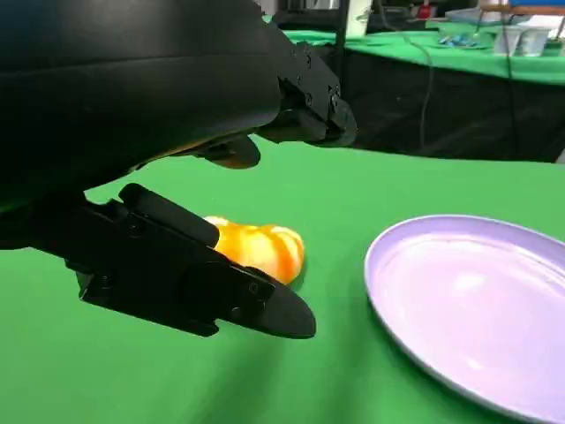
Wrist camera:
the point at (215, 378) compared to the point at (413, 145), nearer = the point at (215, 378)
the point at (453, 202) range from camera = 397 millimetres
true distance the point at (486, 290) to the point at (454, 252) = 47 millimetres
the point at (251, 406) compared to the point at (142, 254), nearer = the point at (142, 254)
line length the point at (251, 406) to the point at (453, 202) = 314 millimetres
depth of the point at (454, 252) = 315 millimetres
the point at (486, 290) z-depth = 276 millimetres
